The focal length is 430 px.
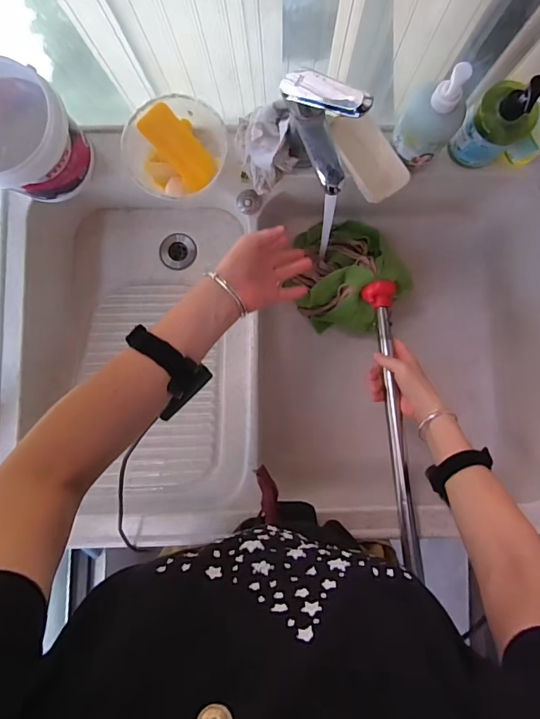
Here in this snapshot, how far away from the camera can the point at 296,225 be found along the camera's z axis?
0.810 metres

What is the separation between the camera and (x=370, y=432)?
828 millimetres

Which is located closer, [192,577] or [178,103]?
[192,577]

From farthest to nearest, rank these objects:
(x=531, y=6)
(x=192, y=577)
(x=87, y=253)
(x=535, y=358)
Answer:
(x=87, y=253) → (x=535, y=358) → (x=531, y=6) → (x=192, y=577)

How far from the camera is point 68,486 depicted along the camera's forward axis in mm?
338

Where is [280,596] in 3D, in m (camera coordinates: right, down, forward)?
(0.007, 0.141, 0.281)

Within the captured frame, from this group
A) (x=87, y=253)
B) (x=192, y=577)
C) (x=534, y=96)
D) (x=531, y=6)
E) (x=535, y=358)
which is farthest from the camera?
(x=87, y=253)

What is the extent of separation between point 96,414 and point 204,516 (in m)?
0.342

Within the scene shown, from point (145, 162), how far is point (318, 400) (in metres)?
0.506

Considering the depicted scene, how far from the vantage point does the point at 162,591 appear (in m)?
0.280

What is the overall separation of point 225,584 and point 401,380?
15.93 inches

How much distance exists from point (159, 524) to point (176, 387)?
31.0 cm

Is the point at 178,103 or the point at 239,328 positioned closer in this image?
the point at 178,103

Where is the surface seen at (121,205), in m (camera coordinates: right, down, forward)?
(-0.260, -0.274, 0.736)

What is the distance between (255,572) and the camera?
0.994ft

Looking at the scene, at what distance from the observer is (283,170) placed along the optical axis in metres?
0.576

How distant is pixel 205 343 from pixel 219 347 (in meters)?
0.275

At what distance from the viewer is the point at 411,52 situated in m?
0.647

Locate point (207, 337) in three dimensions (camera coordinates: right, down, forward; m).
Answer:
(-0.062, -0.025, 0.434)

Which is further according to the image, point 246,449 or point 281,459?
point 281,459

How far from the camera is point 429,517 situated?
623mm

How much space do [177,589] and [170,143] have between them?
1.730 ft

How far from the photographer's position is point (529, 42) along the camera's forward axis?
0.665 meters
